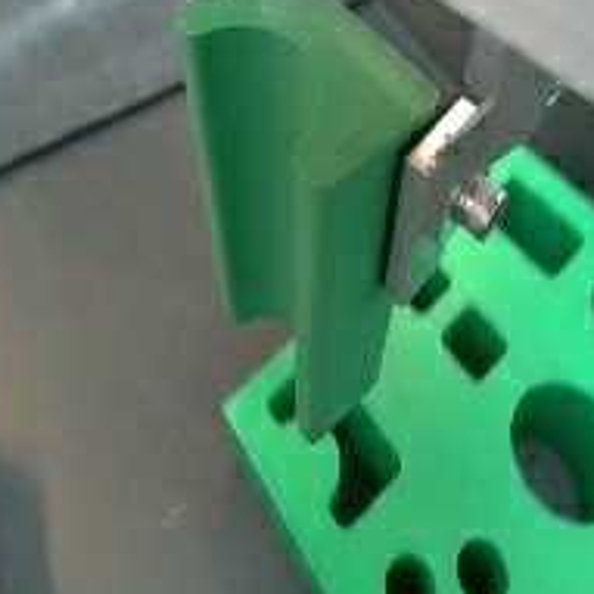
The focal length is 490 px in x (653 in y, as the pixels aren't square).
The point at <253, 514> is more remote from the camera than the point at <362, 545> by 5.8 cm.
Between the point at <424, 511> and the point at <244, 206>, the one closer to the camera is the point at <244, 206>.
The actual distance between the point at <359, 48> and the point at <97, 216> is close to 30.3 cm.
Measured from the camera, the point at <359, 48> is 12.0 cm away.
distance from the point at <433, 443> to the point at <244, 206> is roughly 13.2 cm
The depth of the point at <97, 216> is 37.2 cm.
